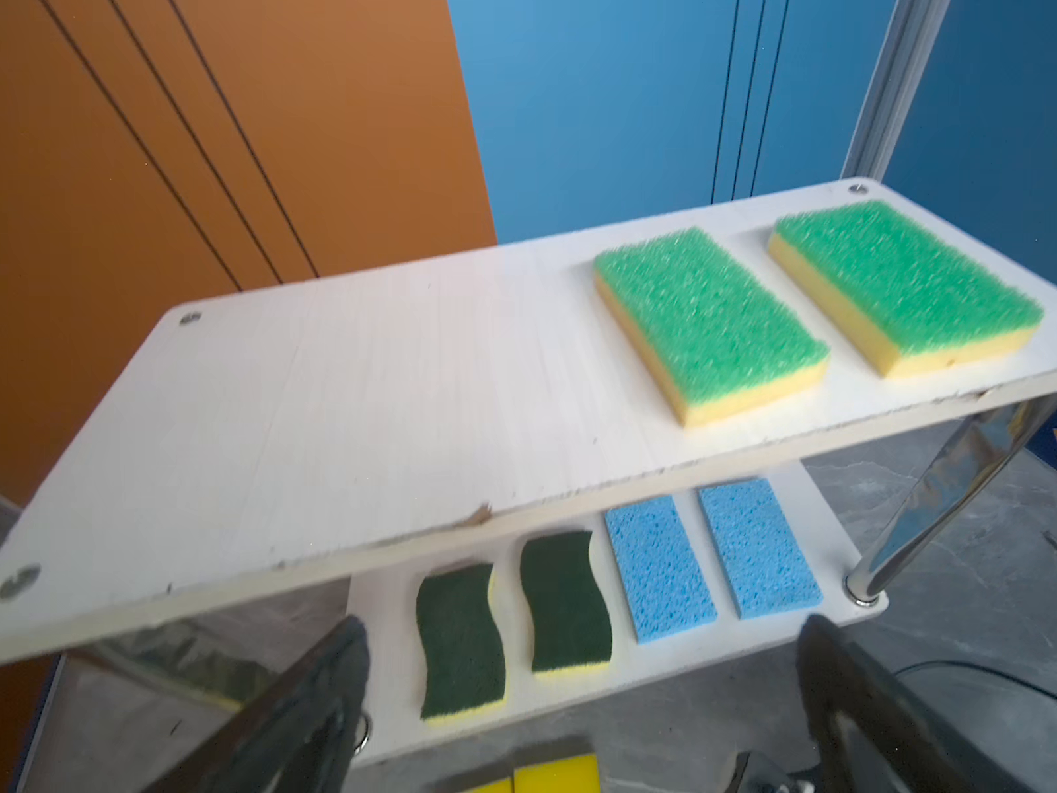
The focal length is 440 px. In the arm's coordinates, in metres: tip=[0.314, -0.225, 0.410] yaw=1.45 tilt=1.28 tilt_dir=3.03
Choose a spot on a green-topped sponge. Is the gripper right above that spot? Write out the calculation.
Green-topped sponge: at (914, 301)
Going straight down, the gripper lands at: (588, 709)
Offset right in the picture ≈ 0.154 m
Offset up in the picture ≈ 0.141 m
Picture right, in the arm's axes = (cos(yaw), sin(yaw)) = (cos(1.45), sin(1.45)) = (0.121, 0.993)
Picture up, in the arm's axes = (-sin(yaw), cos(yaw)) = (-0.993, 0.121)
Move = offset right · picture right + offset up · picture up = 0.154 · (0.121, 0.993) + 0.141 · (-0.993, 0.121) = (-0.121, 0.170) m
New position = tip + move = (0.314, -0.225) + (-0.121, 0.170) = (0.193, -0.055) m
Distance to move = √((-0.121)² + 0.170²) = 0.209 m
Lined up (within 0.02 m)? 0.209 ≥ 0.02, so no
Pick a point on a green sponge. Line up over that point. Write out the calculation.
Green sponge: at (562, 593)
Going straight down, the gripper lands at: (588, 709)
Offset right in the picture ≈ -0.029 m
Offset up in the picture ≈ 0.142 m
Picture right, in the arm's axes = (cos(yaw), sin(yaw)) = (cos(1.45), sin(1.45)) = (0.121, 0.993)
Picture up, in the arm's axes = (-sin(yaw), cos(yaw)) = (-0.993, 0.121)
Move = offset right · picture right + offset up · picture up = -0.029 · (0.121, 0.993) + 0.142 · (-0.993, 0.121) = (-0.145, -0.012) m
New position = tip + move = (0.314, -0.225) + (-0.145, -0.012) = (0.169, -0.237) m
Distance to move = √((-0.145)² + (-0.012)²) = 0.145 m
Already lined up (within 0.02 m)? 0.145 ≥ 0.02, so no
